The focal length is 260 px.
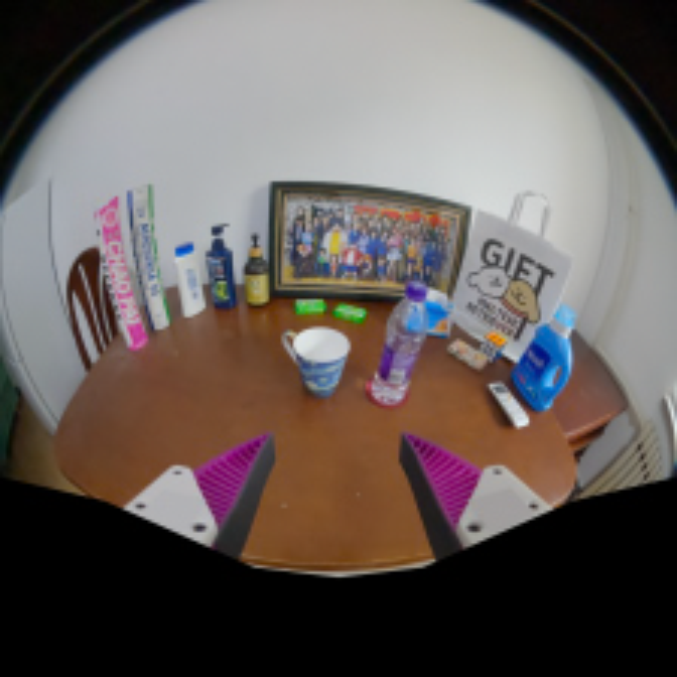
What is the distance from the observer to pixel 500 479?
0.08 metres

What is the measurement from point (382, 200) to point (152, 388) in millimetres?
752

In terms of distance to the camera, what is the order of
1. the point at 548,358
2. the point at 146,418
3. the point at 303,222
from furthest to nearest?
1. the point at 303,222
2. the point at 548,358
3. the point at 146,418

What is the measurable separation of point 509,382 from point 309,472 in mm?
518

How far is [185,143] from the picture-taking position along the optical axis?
532 millimetres

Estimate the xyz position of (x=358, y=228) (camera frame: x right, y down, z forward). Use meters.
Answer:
(0.052, -0.313, 0.715)

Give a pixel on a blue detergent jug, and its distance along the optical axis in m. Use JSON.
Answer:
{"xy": [545, 361], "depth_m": 0.449}

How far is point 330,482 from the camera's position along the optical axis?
34.6 cm

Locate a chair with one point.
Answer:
(95, 300)

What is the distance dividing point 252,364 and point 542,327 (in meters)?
0.65

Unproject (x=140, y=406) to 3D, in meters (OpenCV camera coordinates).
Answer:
(-0.392, 0.136, 0.392)

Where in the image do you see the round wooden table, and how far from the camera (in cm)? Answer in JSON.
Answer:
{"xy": [213, 424], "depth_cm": 40.0}

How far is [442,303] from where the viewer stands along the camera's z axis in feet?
2.15

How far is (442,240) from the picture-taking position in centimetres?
74.6

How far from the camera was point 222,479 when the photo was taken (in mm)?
93

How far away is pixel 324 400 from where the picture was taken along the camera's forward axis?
47.8 cm

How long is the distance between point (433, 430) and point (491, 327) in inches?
15.04

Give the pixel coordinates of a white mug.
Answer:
[318,361]

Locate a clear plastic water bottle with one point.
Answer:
(403, 340)

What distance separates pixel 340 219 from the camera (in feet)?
2.30

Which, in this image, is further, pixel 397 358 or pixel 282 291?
pixel 282 291

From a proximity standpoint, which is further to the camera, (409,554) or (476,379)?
(476,379)

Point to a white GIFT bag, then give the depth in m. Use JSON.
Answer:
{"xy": [509, 276], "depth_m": 0.565}
